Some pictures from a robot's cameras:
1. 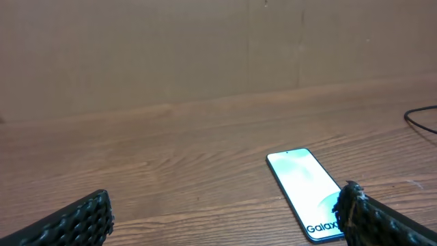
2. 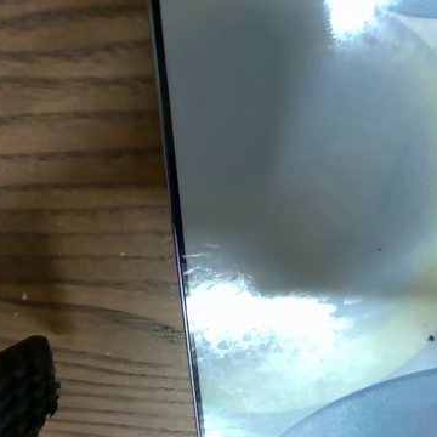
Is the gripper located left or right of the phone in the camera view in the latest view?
left

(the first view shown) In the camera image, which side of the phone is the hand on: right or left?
left

